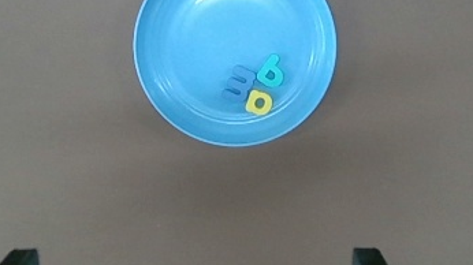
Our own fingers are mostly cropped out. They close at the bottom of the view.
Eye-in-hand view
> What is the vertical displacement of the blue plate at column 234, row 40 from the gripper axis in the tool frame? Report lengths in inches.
Roughly 2.0 in up.
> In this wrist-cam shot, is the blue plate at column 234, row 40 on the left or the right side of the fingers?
Right for the blue plate at column 234, row 40.
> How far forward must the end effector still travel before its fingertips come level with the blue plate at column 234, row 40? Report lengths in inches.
Approximately 14.8 in.
